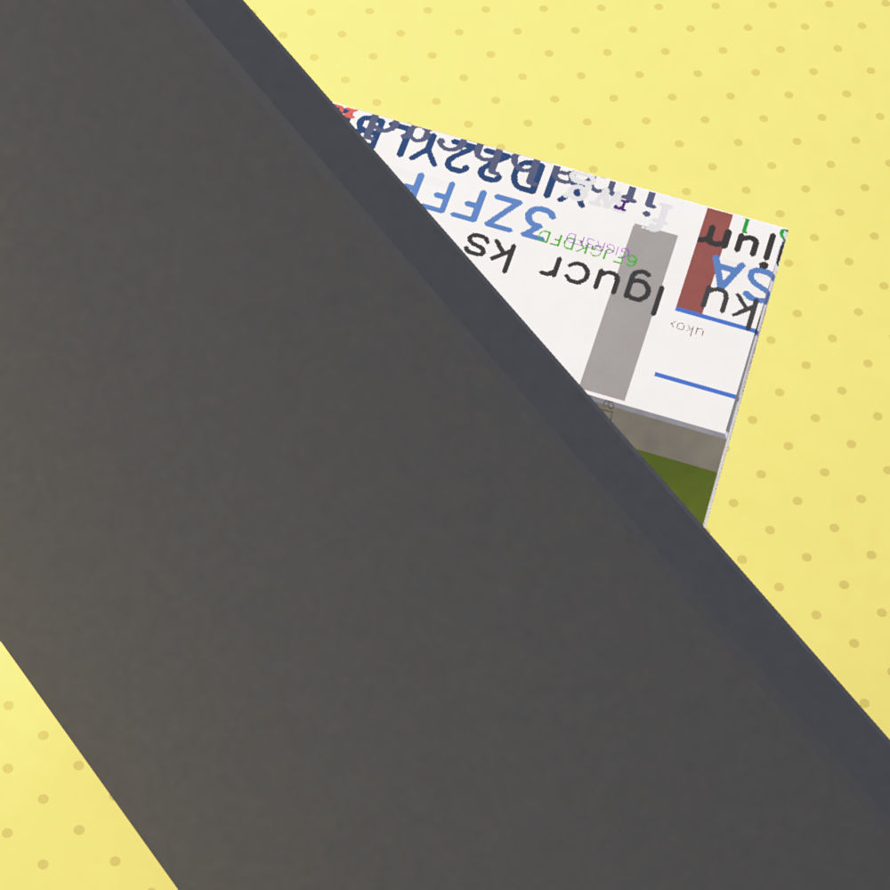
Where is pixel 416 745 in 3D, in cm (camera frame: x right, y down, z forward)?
(-0.4, 4.7, 43.1)

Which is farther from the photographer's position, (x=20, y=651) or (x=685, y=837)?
(x=20, y=651)

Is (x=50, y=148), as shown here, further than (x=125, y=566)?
No

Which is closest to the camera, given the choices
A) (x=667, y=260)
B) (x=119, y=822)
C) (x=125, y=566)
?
(x=125, y=566)

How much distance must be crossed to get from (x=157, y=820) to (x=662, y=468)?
5.38 inches

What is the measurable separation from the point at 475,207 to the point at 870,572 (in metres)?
0.248

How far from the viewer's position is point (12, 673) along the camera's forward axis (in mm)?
789

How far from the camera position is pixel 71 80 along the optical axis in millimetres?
413

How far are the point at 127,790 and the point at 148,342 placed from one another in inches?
8.00

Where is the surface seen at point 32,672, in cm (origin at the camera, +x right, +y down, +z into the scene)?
(-9.6, 5.3, 64.8)

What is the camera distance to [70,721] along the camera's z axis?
0.638 metres

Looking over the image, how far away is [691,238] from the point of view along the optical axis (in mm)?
627

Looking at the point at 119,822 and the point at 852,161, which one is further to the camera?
the point at 852,161

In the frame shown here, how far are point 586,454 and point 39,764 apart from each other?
473mm

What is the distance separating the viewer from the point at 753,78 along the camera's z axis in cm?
92.4

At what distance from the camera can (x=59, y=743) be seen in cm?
77.9

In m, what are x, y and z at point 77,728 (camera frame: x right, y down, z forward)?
(-0.084, 0.065, 0.636)

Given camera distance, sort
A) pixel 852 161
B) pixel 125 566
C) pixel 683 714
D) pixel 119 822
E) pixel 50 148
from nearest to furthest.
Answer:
pixel 683 714 < pixel 50 148 < pixel 125 566 < pixel 119 822 < pixel 852 161

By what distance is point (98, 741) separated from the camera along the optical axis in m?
0.624

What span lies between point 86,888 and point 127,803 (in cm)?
13.4

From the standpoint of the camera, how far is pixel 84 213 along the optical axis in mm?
440

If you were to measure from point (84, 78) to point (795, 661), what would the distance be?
153 mm

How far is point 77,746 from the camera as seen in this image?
0.645m
